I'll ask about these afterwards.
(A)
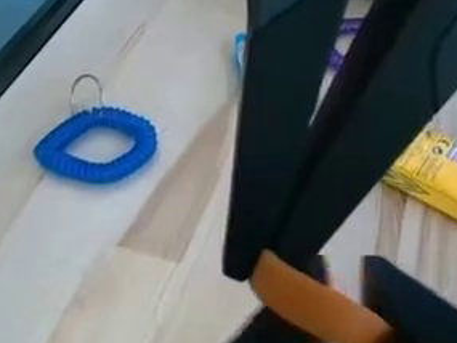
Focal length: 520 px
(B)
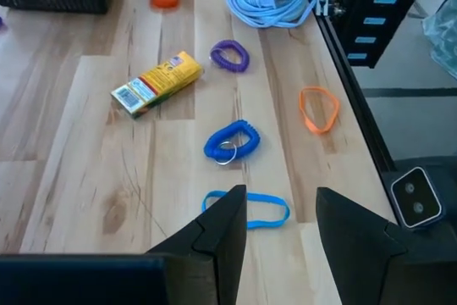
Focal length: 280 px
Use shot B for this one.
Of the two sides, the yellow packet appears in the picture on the left.
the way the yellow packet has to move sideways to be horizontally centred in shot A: left.
